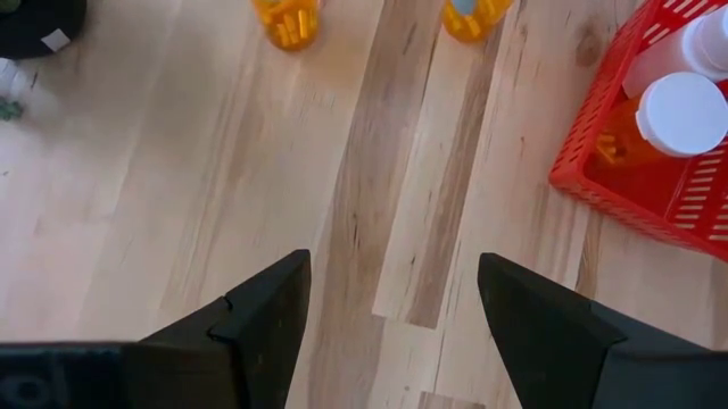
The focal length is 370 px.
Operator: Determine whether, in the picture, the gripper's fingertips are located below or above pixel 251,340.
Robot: Above
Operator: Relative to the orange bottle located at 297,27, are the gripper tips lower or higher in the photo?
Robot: Lower
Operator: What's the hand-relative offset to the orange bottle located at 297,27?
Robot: 0.057 m left, then 0.085 m up, then 0.172 m forward
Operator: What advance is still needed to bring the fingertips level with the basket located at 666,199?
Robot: About 0.146 m
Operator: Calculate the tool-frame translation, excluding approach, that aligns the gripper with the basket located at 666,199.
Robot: 0.198 m right, then 0.026 m down
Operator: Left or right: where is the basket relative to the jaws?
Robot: Right
